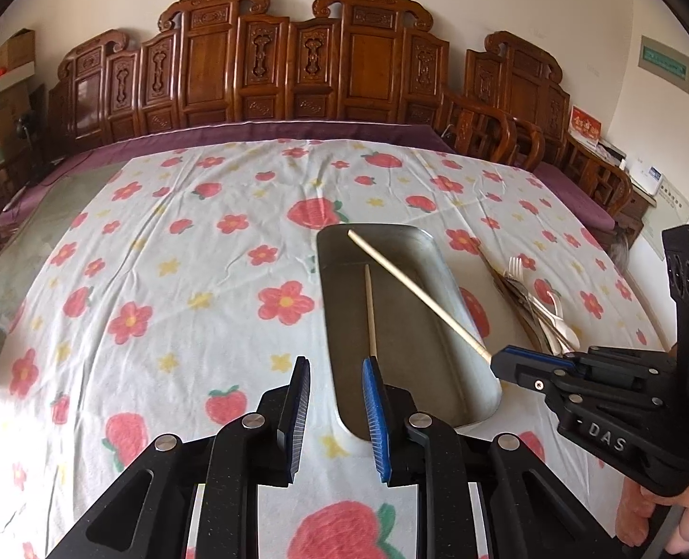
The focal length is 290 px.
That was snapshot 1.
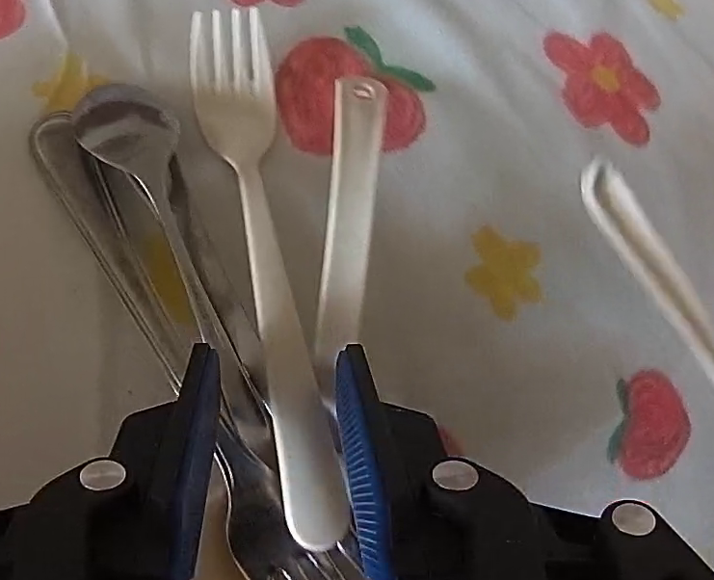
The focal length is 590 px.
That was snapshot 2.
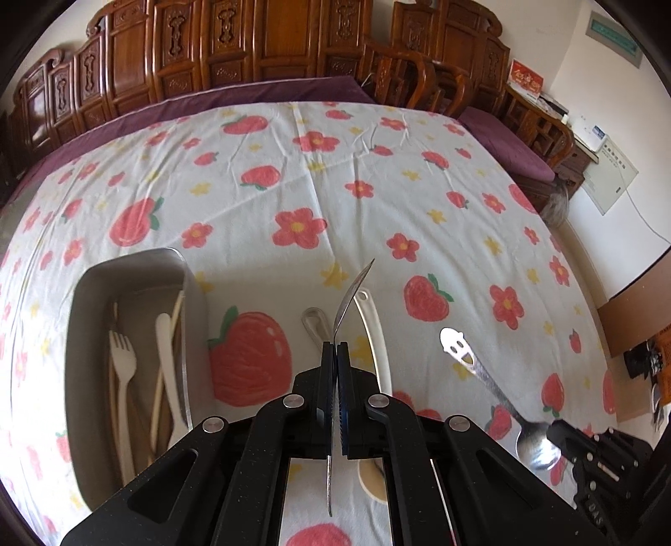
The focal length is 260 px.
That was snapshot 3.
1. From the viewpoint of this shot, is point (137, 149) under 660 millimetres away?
yes
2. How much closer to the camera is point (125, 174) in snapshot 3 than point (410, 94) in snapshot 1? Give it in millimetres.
793 millimetres
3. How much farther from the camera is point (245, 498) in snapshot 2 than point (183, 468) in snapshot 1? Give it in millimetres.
73 millimetres
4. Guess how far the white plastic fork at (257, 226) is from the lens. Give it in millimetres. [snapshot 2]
roughly 158 millimetres
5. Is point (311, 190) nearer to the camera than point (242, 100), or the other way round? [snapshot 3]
point (311, 190)
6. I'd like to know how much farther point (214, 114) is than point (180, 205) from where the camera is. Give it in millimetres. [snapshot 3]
roughly 125 millimetres
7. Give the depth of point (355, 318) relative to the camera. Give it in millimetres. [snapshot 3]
roughly 217 millimetres
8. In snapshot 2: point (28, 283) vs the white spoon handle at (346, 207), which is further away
the white spoon handle at (346, 207)
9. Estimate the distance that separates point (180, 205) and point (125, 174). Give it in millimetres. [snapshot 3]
roughly 173 millimetres
